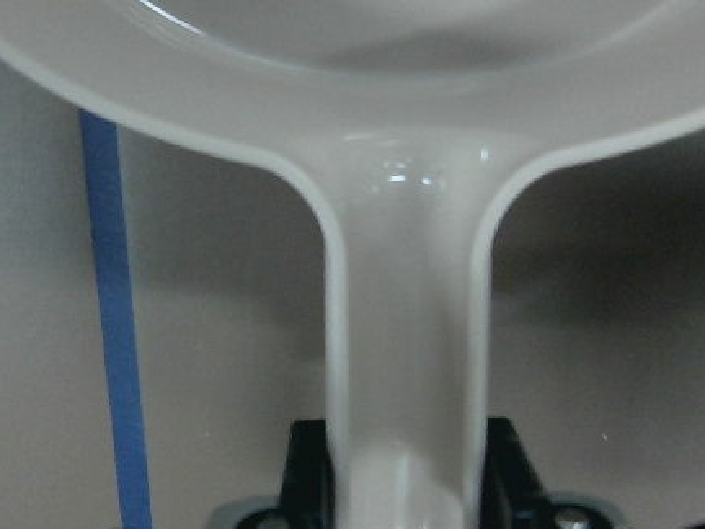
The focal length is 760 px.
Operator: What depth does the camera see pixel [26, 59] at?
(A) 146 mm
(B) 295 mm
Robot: A
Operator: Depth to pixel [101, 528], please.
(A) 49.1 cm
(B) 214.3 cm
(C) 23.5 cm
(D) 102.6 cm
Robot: C
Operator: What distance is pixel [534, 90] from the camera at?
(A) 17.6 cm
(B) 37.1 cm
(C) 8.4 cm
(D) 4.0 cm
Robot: A
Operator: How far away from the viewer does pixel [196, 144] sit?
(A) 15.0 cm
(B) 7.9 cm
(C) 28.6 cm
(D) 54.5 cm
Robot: A
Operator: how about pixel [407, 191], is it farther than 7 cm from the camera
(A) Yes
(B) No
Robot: A
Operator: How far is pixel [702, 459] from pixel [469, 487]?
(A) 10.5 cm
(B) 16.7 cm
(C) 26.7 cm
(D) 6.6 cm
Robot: A
